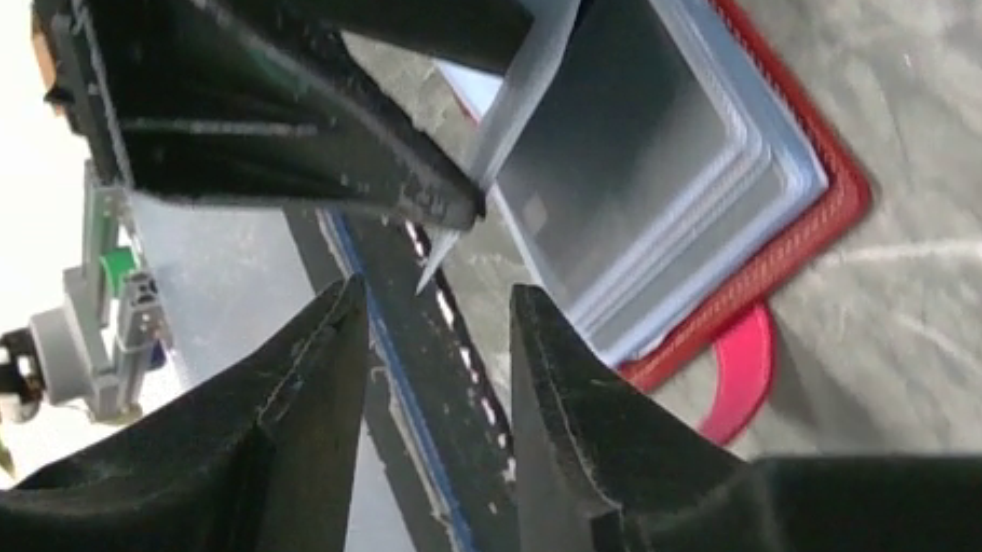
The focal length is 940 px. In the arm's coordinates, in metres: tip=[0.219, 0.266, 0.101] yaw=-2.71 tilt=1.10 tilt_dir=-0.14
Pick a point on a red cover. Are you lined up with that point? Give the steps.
Red cover: pixel (844, 203)
Spot straight below the gripper: (797, 198)
Offset right in the image: about 0.008 m
Offset up in the image: about 0.001 m
Image right, in the arm's axes = (cos(yaw), sin(yaw)) = (cos(-2.71), sin(-2.71)) = (-0.908, -0.418)
Image up, in the arm's axes = (-sin(yaw), cos(yaw)) = (0.418, -0.908)
Move = offset right * image right + offset up * image up = 0.008 * (-0.908, -0.418) + 0.001 * (0.418, -0.908) = (-0.007, -0.004) m
Target = tip + move = (0.219, 0.266) + (-0.007, -0.004) = (0.212, 0.262) m
Length of the move = sqrt((-0.007)^2 + (-0.004)^2) = 0.008 m
Lined up (within 0.02 m)? 0.008 < 0.02, so yes
